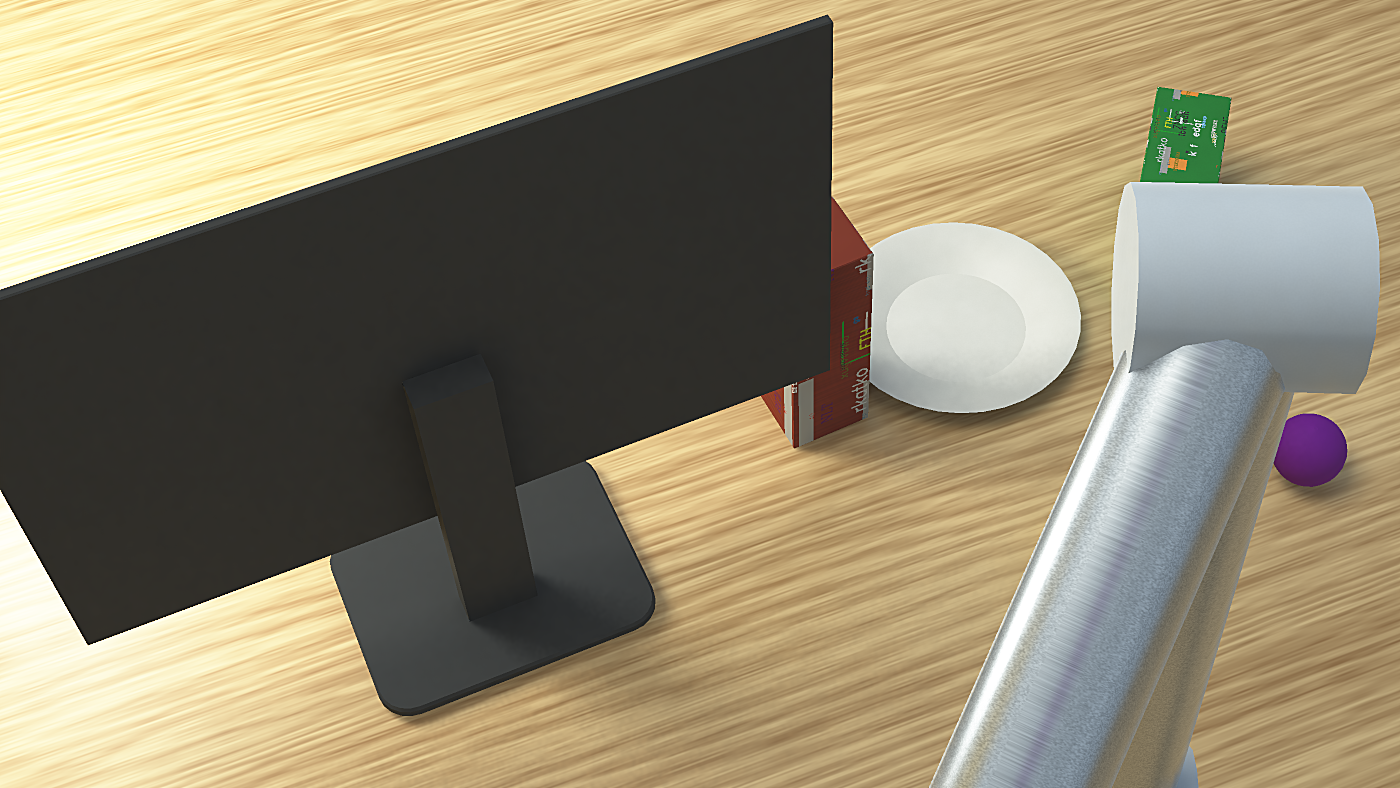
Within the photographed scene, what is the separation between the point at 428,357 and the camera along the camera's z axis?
1341 millimetres

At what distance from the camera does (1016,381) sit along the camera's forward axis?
1657 millimetres

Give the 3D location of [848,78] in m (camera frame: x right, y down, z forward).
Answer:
(0.137, -0.291, 1.890)

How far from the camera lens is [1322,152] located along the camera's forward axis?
180.8cm

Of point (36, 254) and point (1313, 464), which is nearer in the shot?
point (1313, 464)

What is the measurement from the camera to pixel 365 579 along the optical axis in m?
1.57

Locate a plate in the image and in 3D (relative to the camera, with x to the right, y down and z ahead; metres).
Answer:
(968,318), at (0.224, -0.063, 1.709)

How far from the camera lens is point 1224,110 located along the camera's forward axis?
1.71 metres

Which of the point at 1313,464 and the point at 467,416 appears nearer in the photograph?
the point at 467,416

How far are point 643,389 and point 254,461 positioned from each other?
0.923ft

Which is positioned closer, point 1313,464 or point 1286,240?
point 1286,240

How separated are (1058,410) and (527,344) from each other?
1.623ft

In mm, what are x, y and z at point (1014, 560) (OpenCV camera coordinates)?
(241, 127, 1570)

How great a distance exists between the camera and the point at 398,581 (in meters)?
1.57

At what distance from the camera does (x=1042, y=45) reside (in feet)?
6.25

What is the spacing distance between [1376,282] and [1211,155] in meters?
0.89

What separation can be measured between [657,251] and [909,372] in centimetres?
38.5

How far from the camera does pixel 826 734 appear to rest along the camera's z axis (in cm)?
148.8
